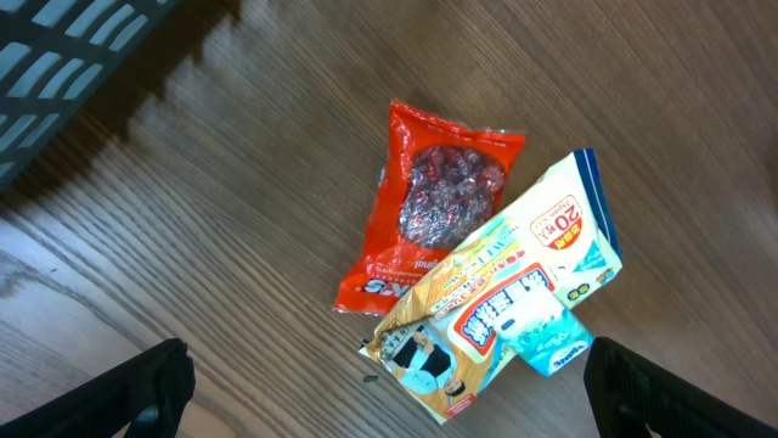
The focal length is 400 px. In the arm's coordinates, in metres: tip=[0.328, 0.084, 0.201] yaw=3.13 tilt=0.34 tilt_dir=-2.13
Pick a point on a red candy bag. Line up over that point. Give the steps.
Red candy bag: at (450, 162)
Spot straight below the gripper: (337, 217)
Gap right in the picture ≈ 0.077 m
Gap up in the picture ≈ 0.043 m
Picture right, in the arm's axes = (cos(yaw), sin(yaw)) = (cos(3.13), sin(3.13)) = (-1.000, 0.012)
Picture up, in the arm's axes = (-sin(yaw), cos(yaw)) = (-0.012, -1.000)
Move = gap right × picture right + gap up × picture up = 0.077 × (-1.000, 0.012) + 0.043 × (-0.012, -1.000) = (-0.078, -0.042) m
New position = tip + move = (0.328, 0.084) + (-0.078, -0.042) = (0.250, 0.042) m
Length of the move = √((-0.078)² + (-0.042)²) = 0.089 m
Already lined up (within 0.02 m)? 0.089 ≥ 0.02, so no
